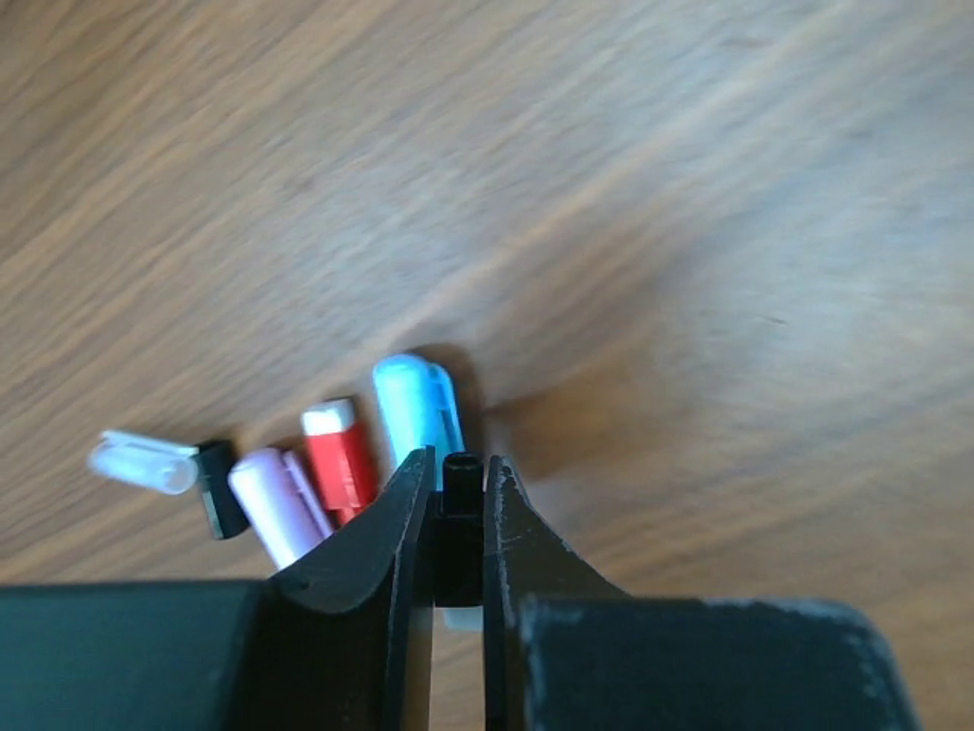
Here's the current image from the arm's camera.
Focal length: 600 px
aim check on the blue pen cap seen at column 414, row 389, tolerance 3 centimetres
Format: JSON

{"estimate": true}

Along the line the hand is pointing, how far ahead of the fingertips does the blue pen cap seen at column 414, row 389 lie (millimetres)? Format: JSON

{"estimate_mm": 18}

